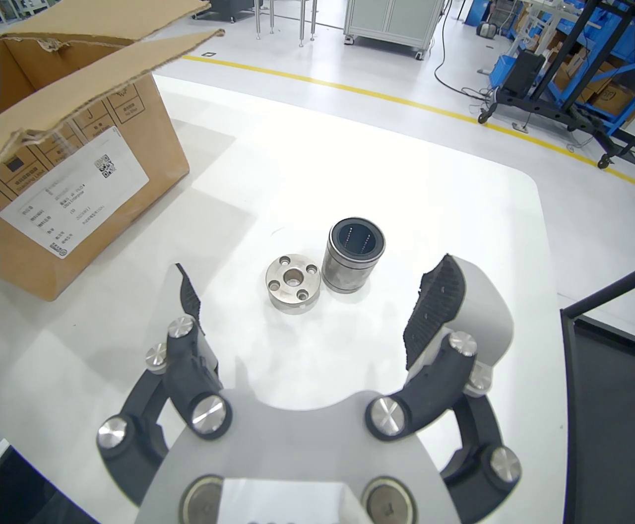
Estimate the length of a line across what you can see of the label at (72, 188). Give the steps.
Real size ≈ 7.0 cm
Opposite edges: (54, 167), (101, 222)
Size in the image = √((101 - 54)² + (222 - 167)²) = 72 px
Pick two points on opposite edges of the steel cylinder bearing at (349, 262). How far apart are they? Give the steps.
Real size ≈ 8.0 cm
Opposite edges: (339, 292), (364, 219)
Size in the image = √((364 - 339)² + (292 - 219)²) = 77 px
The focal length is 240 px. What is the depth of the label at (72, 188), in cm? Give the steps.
Depth = focal length · real size / size in the image = 240 · 7.0 / 72 = 23.3 cm
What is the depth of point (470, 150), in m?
1.50
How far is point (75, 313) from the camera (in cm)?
23.7
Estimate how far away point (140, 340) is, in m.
0.23
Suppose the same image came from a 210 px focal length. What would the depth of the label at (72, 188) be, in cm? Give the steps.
Depth = focal length · real size / size in the image = 210 · 7.0 / 72 = 20.4 cm
